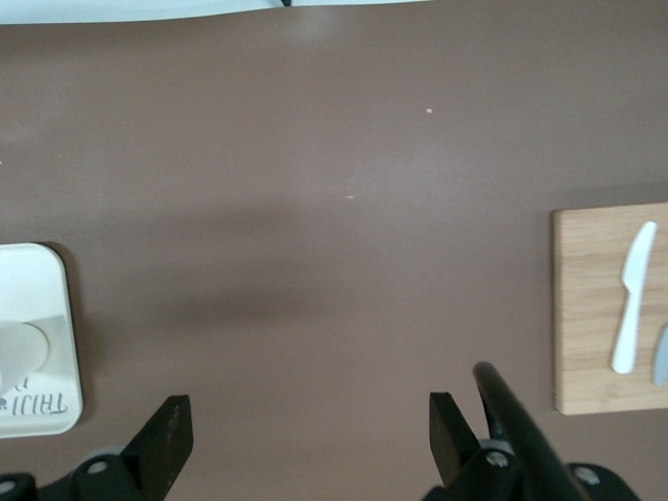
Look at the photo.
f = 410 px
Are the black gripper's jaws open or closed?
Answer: The gripper's jaws are open, with a wide gap between them.
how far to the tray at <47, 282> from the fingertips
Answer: The gap is 17 inches.
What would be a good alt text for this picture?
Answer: A robot gripper's view of a brown surface with a white tray-like item on the left and pale knives on a wooden board on the right.
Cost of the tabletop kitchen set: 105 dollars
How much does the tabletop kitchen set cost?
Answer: The tabletop kitchen set costs 105 dollars.
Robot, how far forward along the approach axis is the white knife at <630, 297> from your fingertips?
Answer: It's 11 inches.
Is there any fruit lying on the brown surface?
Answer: No, there isn't.
